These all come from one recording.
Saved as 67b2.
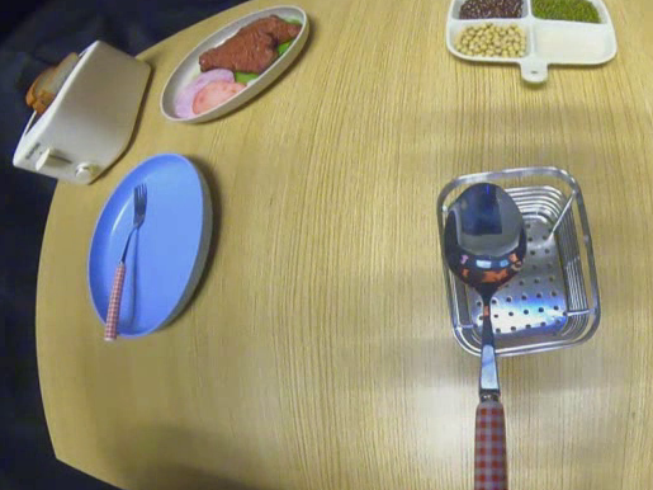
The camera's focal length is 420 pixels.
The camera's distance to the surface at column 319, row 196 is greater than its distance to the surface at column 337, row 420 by 52 mm.
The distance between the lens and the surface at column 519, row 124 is 301 mm.
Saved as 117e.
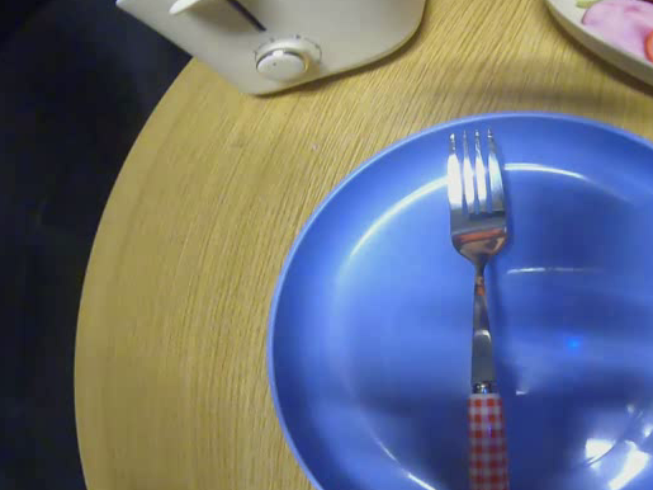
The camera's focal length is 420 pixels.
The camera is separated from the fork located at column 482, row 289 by 146 mm.
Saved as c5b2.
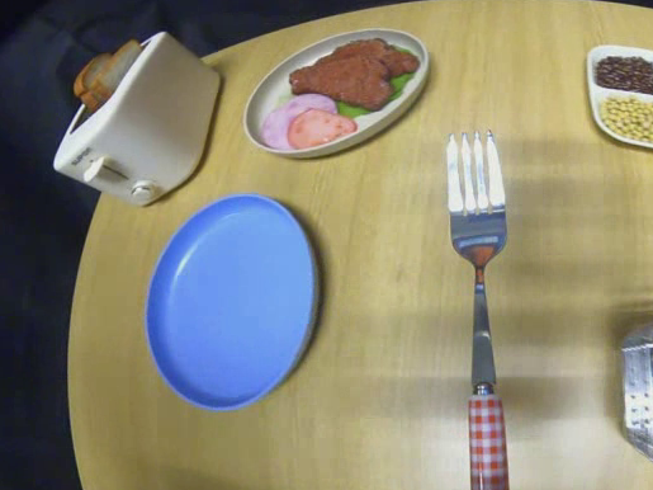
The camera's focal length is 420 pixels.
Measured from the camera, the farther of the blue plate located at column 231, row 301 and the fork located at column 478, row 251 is the blue plate.
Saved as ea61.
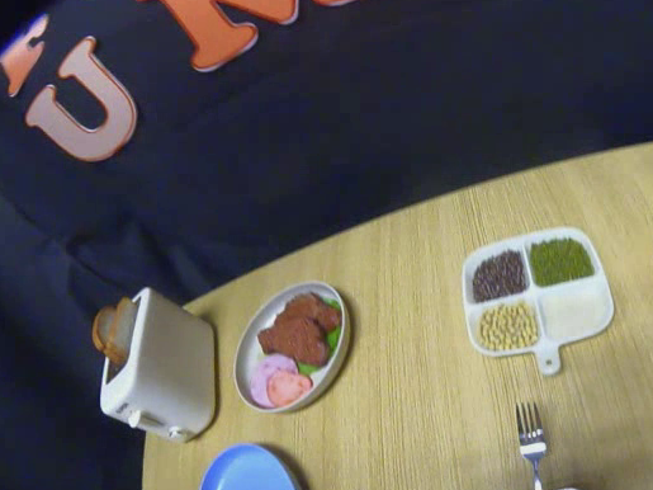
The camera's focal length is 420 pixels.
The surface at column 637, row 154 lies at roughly 462 mm from the camera.
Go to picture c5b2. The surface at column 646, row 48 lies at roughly 310 mm from the camera.
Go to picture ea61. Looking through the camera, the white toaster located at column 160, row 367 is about 546 mm away.
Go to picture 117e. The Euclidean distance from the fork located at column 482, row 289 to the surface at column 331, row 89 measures 179 mm.
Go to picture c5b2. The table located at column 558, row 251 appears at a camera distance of 273 mm.
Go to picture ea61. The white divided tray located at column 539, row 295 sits 385 mm from the camera.
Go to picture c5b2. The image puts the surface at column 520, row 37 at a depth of 377 mm.
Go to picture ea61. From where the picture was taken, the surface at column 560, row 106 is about 526 mm away.
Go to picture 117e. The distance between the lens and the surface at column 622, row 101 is 163 mm.
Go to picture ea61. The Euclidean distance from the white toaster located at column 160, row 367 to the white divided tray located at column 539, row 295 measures 511 mm.
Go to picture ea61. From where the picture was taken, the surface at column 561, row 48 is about 452 mm away.
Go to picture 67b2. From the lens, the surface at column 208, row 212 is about 388 mm away.
